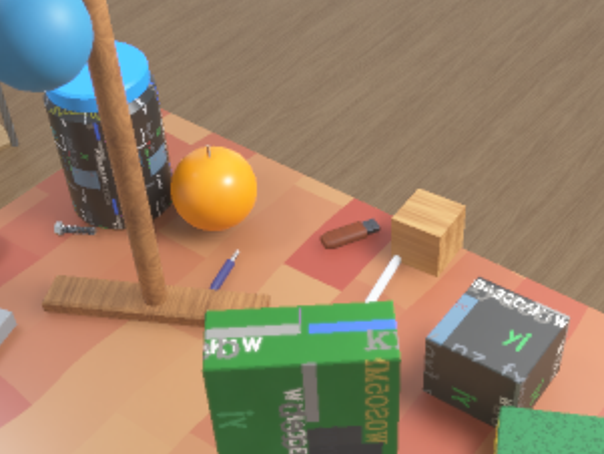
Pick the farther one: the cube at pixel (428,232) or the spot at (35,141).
That's the spot at (35,141).
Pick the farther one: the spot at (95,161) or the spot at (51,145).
That's the spot at (51,145).
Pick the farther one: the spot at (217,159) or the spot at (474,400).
That's the spot at (217,159).
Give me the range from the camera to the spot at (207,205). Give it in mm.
Approximately 739 mm.
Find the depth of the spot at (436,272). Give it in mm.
It's about 724 mm away.
